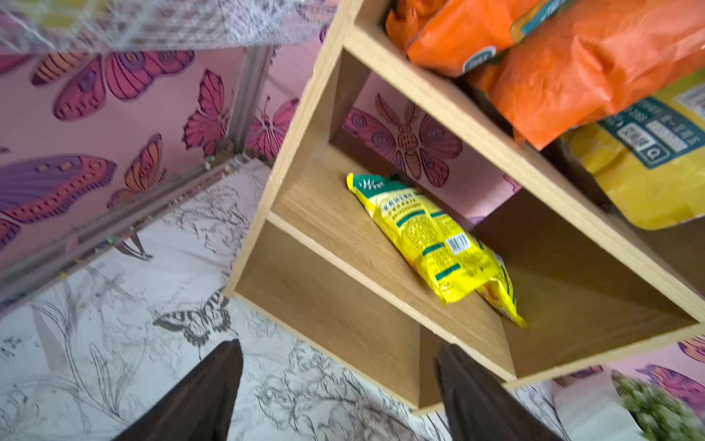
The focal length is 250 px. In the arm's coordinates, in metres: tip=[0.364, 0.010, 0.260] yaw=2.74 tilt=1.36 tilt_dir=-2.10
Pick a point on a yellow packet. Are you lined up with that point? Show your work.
Yellow packet: at (456, 264)
Spot straight below the gripper: below the picture
Offset right in the picture: about 0.159 m
Offset up in the picture: about 0.127 m
Picture right, in the arm's axes = (cos(yaw), sin(yaw)) = (cos(2.74), sin(2.74)) = (-0.920, 0.391)
Picture up, in the arm's axes = (-sin(yaw), cos(yaw)) = (-0.391, -0.920)
Move = offset right * picture right + offset up * picture up = 0.159 * (-0.920, 0.391) + 0.127 * (-0.391, -0.920) = (-0.196, -0.055) m
Goal = tip + move = (0.364, 0.010) + (-0.196, -0.055) = (0.168, -0.045) m
Length of the move = sqrt((-0.196)^2 + (-0.055)^2) = 0.204 m
Lined up (within 0.02 m)? 0.204 >= 0.02, so no
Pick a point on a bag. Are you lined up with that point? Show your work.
Bag: at (610, 51)
Spot straight below the gripper: below the picture
Offset right in the picture: about 0.104 m
Offset up in the picture: about 0.131 m
Picture right, in the arm's axes = (cos(yaw), sin(yaw)) = (cos(2.74), sin(2.74)) = (-0.920, 0.391)
Picture up, in the arm's axes = (-sin(yaw), cos(yaw)) = (-0.391, -0.920)
Move = offset right * picture right + offset up * picture up = 0.104 * (-0.920, 0.391) + 0.131 * (-0.391, -0.920) = (-0.147, -0.080) m
Goal = tip + move = (0.364, 0.010) + (-0.147, -0.080) = (0.217, -0.070) m
Length of the move = sqrt((-0.147)^2 + (-0.080)^2) = 0.167 m
Lined up (within 0.02 m)? 0.167 >= 0.02, so no
